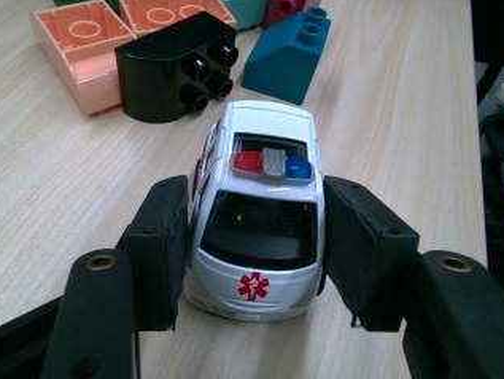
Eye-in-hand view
[request] Give me a length estimate for the black brick at [175, 64]. A rough figure will do. Answer in a sentence.
[reply] Lengthwise, the black brick at [175, 64] comes in at around 5 cm.
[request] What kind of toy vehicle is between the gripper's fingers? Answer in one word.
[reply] Ambulance
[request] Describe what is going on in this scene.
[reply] A black gripper is closed around a white toy ambulance on a pale wooden tabletop. Behind it are several colourful toy building bricks, including orange, black and teal ones.
[request] For the black brick at [175, 64] and the teal brick at [286, 53], which is farther from the camera? Answer in a sentence.
[reply] For the black brick at [175, 64] versus the teal brick at [286, 53], the deeper object is the teal brick.
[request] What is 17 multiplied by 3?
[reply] It is 51
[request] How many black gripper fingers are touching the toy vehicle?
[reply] Two fingers
[request] How much is the width of the black brick at [175, 64]? A rough figure will do. Answer in a sentence.
[reply] A gripper closing on the black brick at [175, 64] needs an opening of about 4 cm.
[request] How far does the white toy ambulance at [259, 228] sit from the teal brick at [286, 53]? A rough figure will do. Answer in a sentence.
[reply] The straight-line distance between the teal brick at [286, 53] and the white toy ambulance at [259, 228] is 10 cm.
